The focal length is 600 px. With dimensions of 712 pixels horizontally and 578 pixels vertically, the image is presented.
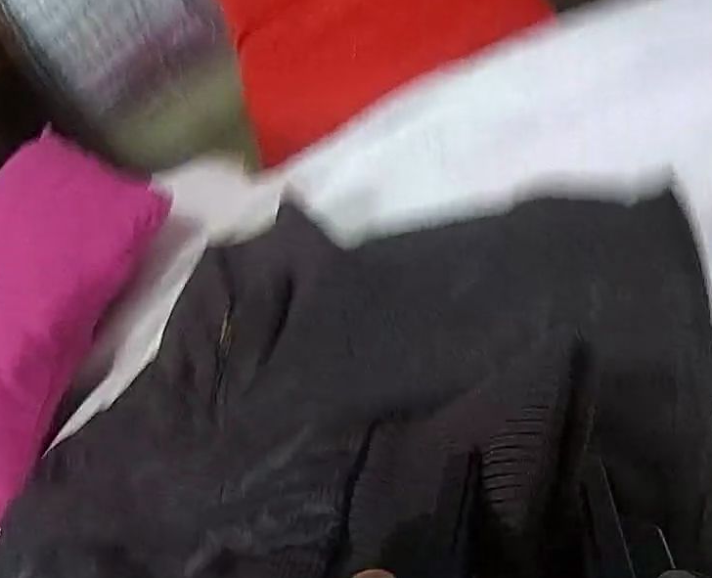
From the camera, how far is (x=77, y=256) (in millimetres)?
506

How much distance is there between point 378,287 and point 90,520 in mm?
243

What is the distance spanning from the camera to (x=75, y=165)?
0.59 m

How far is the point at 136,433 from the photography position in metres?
0.39

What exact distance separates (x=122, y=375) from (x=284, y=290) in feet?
0.83

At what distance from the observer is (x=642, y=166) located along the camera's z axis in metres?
0.30

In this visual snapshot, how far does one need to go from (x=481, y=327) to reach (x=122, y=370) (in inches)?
16.28

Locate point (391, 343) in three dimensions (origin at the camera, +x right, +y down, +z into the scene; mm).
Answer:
(17, 26, 288)

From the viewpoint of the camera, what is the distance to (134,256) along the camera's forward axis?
0.52 m

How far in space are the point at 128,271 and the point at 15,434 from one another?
0.20 meters

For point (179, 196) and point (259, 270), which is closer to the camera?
point (259, 270)

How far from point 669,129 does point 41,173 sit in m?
0.61

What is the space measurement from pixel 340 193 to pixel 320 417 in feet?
0.86

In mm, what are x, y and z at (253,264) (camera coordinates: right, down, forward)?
(-76, -18, 441)

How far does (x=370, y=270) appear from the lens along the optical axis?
13.53 inches

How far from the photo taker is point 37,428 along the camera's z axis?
1.704ft

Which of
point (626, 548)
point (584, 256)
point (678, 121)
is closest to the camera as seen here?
point (626, 548)

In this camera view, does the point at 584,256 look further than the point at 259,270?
No

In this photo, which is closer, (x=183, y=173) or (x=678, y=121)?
(x=678, y=121)

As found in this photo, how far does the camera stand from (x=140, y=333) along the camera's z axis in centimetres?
56.9

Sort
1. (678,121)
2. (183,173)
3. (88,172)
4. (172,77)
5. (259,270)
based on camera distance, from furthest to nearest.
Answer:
(172,77)
(183,173)
(88,172)
(259,270)
(678,121)

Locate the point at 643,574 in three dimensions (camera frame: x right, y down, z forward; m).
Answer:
(0.039, 0.042, 0.073)

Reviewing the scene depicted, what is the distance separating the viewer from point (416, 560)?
85 mm
